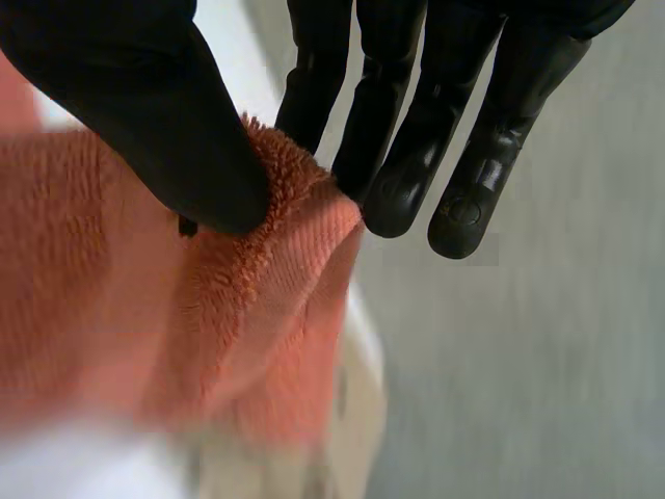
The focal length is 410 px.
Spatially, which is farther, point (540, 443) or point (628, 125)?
point (540, 443)

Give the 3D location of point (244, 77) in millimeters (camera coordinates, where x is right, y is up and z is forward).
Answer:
(-115, 230, 556)

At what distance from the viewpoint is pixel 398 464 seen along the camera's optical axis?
718 mm

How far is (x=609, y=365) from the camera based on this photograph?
57.6cm

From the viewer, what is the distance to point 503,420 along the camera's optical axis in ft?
2.10

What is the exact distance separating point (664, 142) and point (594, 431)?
1.360 ft

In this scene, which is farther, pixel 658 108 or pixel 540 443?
pixel 540 443

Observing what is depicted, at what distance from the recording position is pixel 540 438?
0.63 meters

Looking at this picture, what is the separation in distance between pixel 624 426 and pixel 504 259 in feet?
0.96

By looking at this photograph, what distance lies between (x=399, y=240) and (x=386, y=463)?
0.40 meters

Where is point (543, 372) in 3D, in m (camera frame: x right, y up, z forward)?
(0.322, -0.189, 0.608)

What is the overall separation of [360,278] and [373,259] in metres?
0.04

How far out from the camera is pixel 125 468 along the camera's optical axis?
0.742ft

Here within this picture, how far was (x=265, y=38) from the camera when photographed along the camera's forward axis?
0.66 metres

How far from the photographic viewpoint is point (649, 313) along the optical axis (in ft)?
1.80

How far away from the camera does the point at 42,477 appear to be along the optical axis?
191mm

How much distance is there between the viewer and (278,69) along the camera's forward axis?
66.4cm

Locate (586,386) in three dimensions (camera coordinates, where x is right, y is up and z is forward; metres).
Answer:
(0.375, -0.204, 0.591)

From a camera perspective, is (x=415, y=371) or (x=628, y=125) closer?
(x=628, y=125)

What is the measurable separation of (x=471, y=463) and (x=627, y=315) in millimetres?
336

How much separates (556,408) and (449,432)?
170 mm
